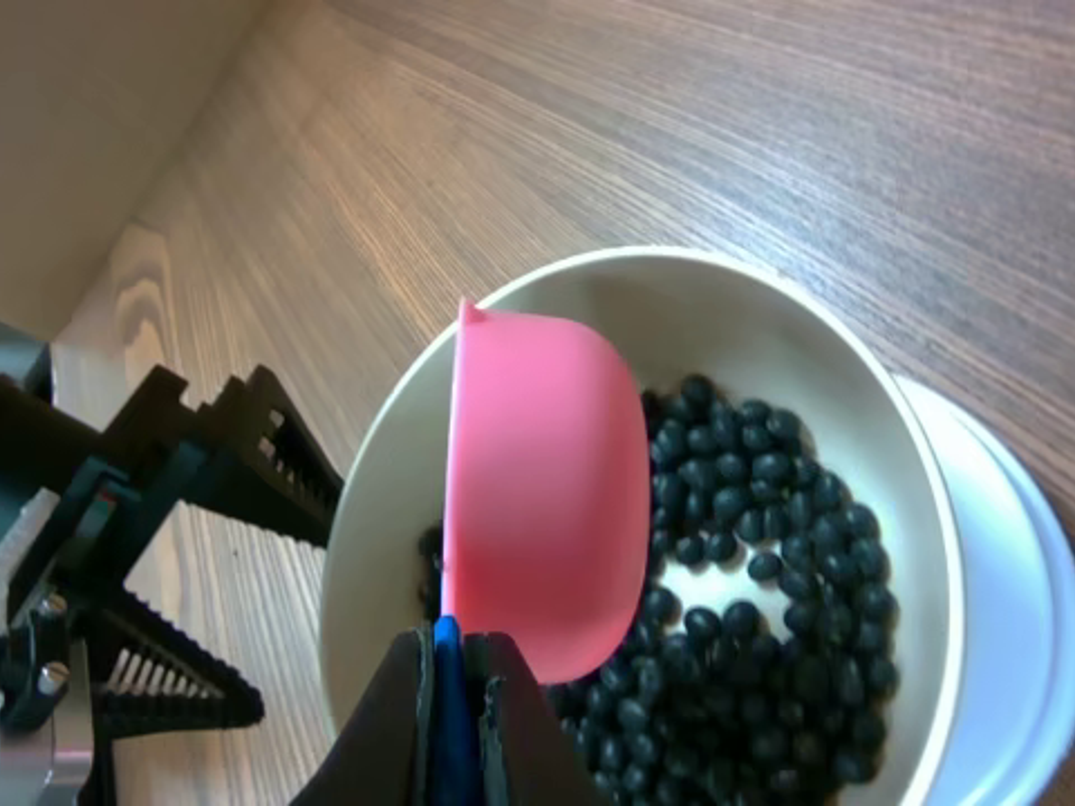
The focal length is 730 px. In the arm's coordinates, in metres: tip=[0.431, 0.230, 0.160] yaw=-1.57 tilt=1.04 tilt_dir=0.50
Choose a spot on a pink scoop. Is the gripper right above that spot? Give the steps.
Pink scoop: at (545, 493)
Spot straight below the gripper: (759, 700)
Error right in the image ≈ 0.000 m
Error up in the image ≈ 0.029 m
Image right, in the arm's axes = (cos(yaw), sin(yaw)) = (cos(-1.57), sin(-1.57)) = (0.001, -1.000)
Image up, in the arm's axes = (-sin(yaw), cos(yaw)) = (1.000, 0.001)
Move = error right · image right + error up · image up = 0.000 · (0.001, -1.000) + 0.029 · (1.000, 0.001) = (0.029, 0.000) m
Target = tip + move = (0.431, 0.230) + (0.029, 0.000) = (0.460, 0.230) m
Length of the move = √(0.029² + 0.000²) = 0.029 m
Lined up (within 0.02 m)? 0.029 ≥ 0.02, so no
